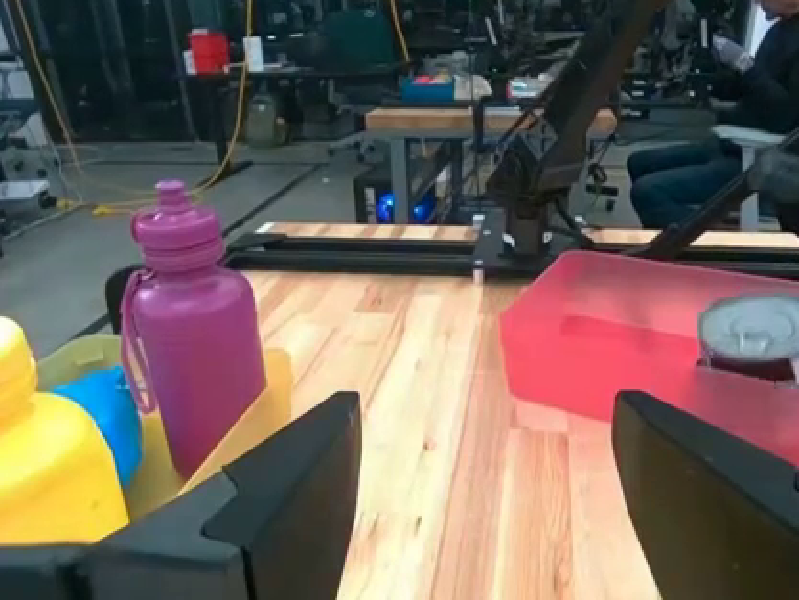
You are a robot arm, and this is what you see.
- Estimate the straight-line distance from the gripper tips to the pink bin near (579,351). Roughly is fine. Write numbers in words.
- Thirty-seven centimetres.
